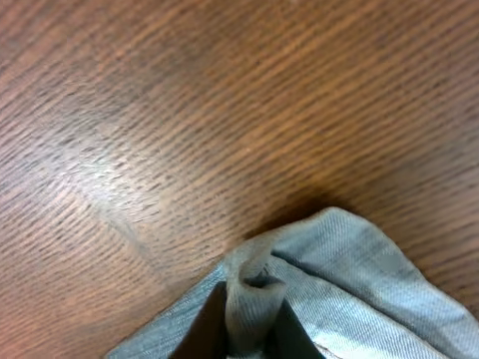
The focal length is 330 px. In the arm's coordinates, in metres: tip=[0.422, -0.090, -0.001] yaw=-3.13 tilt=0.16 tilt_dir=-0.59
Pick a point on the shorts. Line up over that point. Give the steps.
Shorts: pixel (335, 269)
Where the gripper would land: (255, 276)
Gap right in the picture ≈ 0.024 m
Gap up in the picture ≈ 0.009 m
Picture right, in the arm's axes = (cos(yaw), sin(yaw)) = (cos(-3.13), sin(-3.13)) = (-1.000, -0.012)
Picture up, in the arm's axes = (-sin(yaw), cos(yaw)) = (0.012, -1.000)
Move = gap right · picture right + gap up · picture up = 0.024 · (-1.000, -0.012) + 0.009 · (0.012, -1.000) = (-0.024, -0.009) m
Goal = tip + move = (0.422, -0.090) + (-0.024, -0.009) = (0.398, -0.099) m
Distance to move = √((-0.024)² + (-0.009)²) = 0.026 m
Lined up before moving (within 0.02 m)? 0.026 ≥ 0.02, so no
